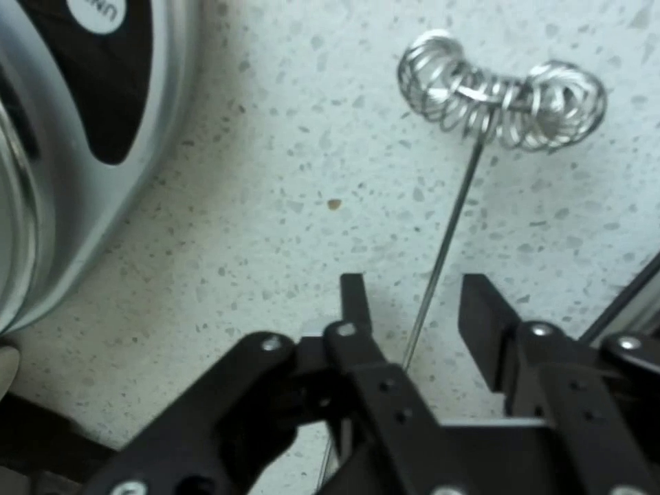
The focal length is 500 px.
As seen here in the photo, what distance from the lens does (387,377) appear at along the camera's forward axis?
9.9 cm

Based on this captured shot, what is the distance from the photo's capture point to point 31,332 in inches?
8.35

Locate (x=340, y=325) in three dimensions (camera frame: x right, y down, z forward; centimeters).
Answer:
(0.3, 2.0, 12.7)

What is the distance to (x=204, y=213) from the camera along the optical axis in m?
0.173

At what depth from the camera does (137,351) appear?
0.209 meters

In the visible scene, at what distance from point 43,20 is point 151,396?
6.12 inches

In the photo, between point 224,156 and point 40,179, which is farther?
point 224,156

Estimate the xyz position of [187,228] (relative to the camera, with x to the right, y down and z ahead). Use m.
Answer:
(-0.050, -0.007, 0.177)

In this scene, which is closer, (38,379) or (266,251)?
(266,251)

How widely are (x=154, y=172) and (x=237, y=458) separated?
9.7 centimetres

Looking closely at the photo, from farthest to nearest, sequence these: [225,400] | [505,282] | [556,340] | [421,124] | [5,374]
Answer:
[5,374]
[505,282]
[421,124]
[556,340]
[225,400]

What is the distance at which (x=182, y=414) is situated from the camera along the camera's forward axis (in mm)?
94

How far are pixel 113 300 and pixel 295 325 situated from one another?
0.074 meters

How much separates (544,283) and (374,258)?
56 millimetres

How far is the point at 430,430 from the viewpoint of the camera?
8.3 centimetres

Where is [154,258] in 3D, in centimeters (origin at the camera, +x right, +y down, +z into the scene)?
(-6.5, 0.4, 18.5)

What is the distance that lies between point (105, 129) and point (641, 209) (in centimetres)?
15.7

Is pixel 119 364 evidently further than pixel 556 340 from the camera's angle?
Yes

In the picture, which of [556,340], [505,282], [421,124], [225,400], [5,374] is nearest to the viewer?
[225,400]

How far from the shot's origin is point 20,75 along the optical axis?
0.128 metres

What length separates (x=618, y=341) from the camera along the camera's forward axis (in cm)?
12.1

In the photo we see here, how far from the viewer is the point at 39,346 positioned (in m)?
0.216

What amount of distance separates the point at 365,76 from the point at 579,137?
0.060 metres
